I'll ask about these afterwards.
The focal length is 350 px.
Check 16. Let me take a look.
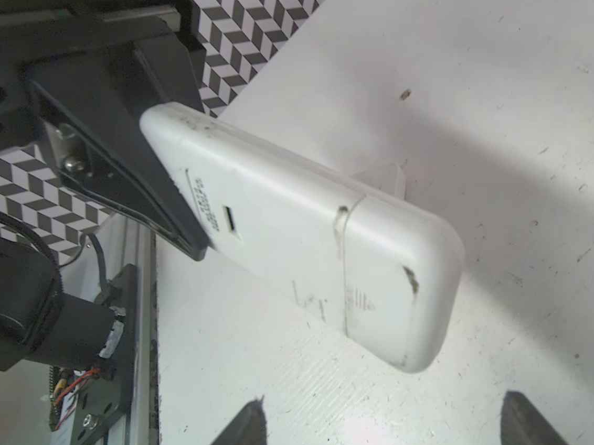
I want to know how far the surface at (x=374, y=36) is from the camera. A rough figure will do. approx. 0.40m
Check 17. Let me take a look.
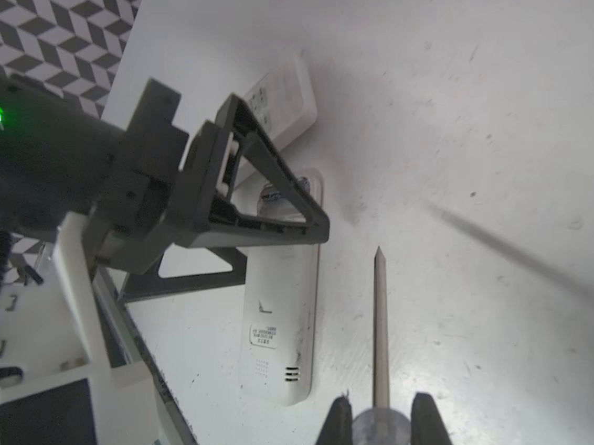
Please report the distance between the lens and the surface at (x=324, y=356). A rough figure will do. approx. 0.21m
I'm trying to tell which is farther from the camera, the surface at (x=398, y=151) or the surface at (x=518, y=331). the surface at (x=398, y=151)
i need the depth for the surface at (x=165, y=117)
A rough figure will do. approx. 0.17m
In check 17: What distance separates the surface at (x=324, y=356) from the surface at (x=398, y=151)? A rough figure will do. approx. 0.12m
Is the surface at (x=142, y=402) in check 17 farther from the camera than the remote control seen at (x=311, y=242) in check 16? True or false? true
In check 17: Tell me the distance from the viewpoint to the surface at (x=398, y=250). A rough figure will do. approx. 0.18m
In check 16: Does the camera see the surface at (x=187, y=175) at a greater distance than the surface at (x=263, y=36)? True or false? false
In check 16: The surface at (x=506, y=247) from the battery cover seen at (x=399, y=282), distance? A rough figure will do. approx. 0.13m
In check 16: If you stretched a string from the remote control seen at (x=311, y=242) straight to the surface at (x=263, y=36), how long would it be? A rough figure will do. approx. 0.60m
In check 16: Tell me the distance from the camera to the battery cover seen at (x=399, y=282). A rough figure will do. approx. 0.09m
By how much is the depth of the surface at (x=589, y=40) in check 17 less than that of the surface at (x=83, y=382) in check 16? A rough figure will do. 0.30m
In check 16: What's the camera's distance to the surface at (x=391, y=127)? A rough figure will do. approx. 0.30m
